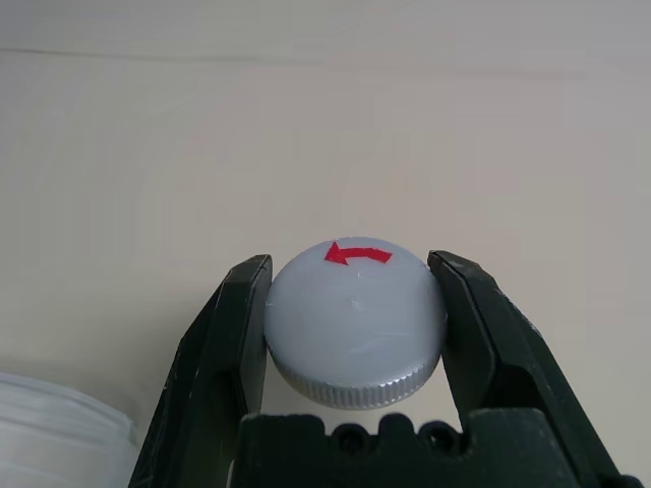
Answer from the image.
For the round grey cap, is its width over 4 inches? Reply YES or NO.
NO
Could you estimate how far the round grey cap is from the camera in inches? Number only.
4.0
